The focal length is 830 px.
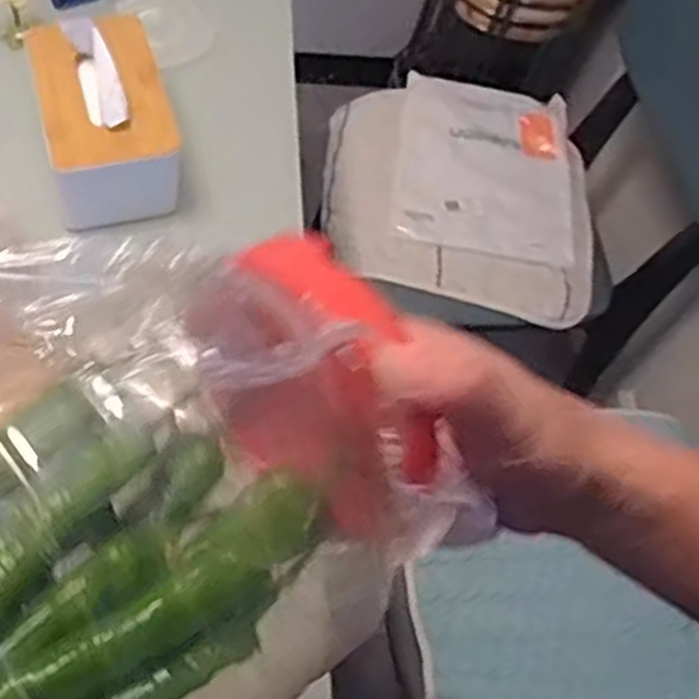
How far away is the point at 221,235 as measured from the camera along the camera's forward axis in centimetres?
89.0

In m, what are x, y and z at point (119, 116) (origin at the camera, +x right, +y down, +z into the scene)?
(-0.226, -0.228, 0.783)

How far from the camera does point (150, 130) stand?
793 millimetres

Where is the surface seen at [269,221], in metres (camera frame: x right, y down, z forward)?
(-0.091, -0.136, 0.888)

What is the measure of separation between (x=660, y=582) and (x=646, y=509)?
5.3cm

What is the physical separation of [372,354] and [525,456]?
0.233 feet

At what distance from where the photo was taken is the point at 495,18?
1.692 meters

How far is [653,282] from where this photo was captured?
1.339 meters

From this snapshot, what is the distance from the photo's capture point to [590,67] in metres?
1.739

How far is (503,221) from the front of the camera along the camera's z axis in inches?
54.30

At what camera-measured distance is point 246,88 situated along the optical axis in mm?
982

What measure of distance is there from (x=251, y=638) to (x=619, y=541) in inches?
6.04

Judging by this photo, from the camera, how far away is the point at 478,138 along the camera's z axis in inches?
56.64

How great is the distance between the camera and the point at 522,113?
1.495 m

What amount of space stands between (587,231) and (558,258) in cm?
8.2

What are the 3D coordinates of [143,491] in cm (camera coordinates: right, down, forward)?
(-8.8, 6.1, 34.1)

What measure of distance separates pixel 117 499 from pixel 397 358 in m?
0.144

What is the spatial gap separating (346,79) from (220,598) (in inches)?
81.56
